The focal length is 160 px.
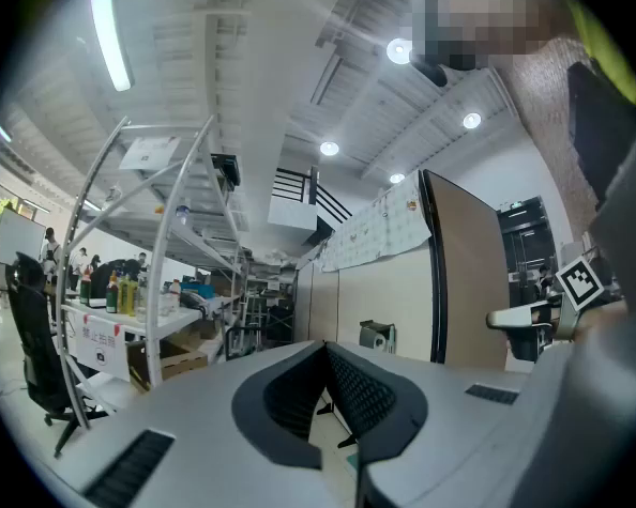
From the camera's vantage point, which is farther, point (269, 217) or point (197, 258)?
point (269, 217)

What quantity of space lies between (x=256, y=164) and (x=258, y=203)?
35.57 inches

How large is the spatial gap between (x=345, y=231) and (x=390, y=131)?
3.720m

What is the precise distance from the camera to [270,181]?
2.000 metres

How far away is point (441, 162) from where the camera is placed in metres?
3.391

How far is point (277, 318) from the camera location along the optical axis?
3.045 m

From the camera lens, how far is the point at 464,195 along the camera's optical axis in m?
0.714

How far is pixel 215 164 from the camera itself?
1.140 metres

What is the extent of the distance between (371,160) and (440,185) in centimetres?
440.6

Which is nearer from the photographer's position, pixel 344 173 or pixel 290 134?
pixel 290 134

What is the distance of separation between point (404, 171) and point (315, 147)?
9.050 feet

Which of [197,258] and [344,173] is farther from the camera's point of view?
[344,173]

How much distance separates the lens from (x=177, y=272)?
209.9cm

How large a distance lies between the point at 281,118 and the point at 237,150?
3.091ft

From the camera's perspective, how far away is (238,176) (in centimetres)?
141.4

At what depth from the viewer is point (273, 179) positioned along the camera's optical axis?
1.952 meters

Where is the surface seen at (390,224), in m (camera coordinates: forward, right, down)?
(0.866, 0.412, -0.175)

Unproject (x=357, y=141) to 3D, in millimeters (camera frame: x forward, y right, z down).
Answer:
(3699, 990, -2975)

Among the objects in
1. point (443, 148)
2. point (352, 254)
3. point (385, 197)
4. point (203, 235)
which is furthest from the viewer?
point (443, 148)

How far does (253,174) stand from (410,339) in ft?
7.389

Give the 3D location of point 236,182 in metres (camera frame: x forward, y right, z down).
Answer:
(1.458, -0.819, -0.715)

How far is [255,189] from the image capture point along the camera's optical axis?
7.138ft

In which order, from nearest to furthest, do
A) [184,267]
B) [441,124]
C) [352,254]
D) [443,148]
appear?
1. [352,254]
2. [184,267]
3. [441,124]
4. [443,148]
